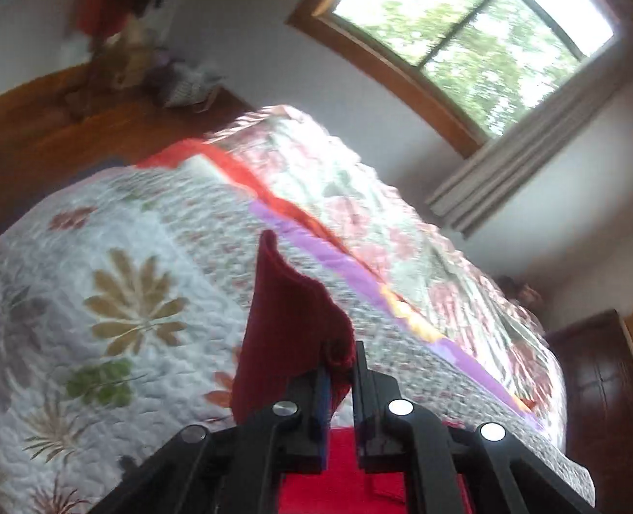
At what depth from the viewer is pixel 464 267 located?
4.299 feet

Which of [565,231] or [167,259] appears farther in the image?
[565,231]

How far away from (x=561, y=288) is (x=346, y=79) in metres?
2.280

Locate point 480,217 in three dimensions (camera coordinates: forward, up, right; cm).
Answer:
(168.4, 25.8, 103.0)

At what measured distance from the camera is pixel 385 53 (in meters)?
1.467

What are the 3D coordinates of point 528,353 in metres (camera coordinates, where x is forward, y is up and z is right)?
(1.119, -0.462, 1.012)

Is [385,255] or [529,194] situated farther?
[529,194]

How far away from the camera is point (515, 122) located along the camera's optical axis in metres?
1.323

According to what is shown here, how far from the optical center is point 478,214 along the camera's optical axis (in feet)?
5.517

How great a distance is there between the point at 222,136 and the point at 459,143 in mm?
1383

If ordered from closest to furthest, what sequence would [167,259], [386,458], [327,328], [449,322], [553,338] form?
[386,458] → [327,328] → [167,259] → [449,322] → [553,338]

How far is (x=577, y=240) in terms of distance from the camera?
158.7 cm

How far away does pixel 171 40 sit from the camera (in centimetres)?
165.5

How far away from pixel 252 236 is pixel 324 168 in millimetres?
753

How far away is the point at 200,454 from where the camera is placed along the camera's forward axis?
0.058m

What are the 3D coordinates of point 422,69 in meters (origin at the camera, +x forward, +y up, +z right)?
(1.473, 1.152, 0.618)

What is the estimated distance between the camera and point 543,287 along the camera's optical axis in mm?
1915

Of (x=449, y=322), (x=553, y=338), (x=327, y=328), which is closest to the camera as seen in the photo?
(x=327, y=328)

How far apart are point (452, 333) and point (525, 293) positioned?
1162 millimetres

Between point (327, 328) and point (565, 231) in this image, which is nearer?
point (327, 328)

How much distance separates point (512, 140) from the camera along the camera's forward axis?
134.7cm

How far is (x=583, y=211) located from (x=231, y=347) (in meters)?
2.295

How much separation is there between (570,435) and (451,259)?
113.0 cm
